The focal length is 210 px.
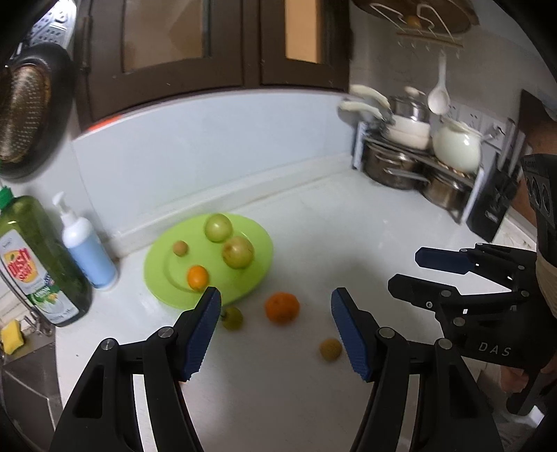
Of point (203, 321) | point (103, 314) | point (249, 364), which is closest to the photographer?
point (203, 321)

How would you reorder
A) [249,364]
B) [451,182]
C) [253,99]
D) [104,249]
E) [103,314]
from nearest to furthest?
1. [249,364]
2. [103,314]
3. [104,249]
4. [253,99]
5. [451,182]

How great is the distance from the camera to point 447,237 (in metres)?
0.388

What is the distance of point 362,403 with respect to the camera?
16.8 centimetres

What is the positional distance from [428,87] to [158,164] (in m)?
0.757

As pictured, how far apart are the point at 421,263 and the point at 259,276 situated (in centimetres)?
21.2

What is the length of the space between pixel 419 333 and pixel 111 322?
456 millimetres

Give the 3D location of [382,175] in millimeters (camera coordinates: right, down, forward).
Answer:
(316, -182, 562)

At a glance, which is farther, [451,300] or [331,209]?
[331,209]

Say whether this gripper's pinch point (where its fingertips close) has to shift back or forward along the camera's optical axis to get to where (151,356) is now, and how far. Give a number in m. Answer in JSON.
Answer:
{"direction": "back", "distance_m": 0.073}

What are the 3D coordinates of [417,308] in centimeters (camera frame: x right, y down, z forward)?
(21.5, 11.1, 25.9)

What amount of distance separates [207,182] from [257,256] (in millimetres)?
196

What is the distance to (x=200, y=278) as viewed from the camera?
28.1 centimetres

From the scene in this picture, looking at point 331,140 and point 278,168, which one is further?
point 331,140

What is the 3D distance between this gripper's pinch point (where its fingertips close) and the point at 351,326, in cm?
5.8

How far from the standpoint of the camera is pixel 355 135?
61.4cm

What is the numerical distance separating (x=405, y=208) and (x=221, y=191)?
455 mm

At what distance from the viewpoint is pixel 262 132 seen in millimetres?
425

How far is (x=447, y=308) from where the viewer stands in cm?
8.7

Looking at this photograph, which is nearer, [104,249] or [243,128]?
[104,249]

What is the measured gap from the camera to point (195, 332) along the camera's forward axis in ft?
0.250

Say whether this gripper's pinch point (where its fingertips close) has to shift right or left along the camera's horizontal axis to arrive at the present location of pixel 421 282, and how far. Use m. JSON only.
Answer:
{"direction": "right", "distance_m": 0.096}

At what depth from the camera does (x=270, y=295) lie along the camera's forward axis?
29.5 centimetres

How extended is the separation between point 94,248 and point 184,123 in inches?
10.28

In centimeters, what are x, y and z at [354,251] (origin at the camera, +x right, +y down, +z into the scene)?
(13.9, 2.7, 36.3)

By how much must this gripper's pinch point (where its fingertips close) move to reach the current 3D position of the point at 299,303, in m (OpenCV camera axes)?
(0.033, 0.058, 0.154)

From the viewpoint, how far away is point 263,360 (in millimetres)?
220
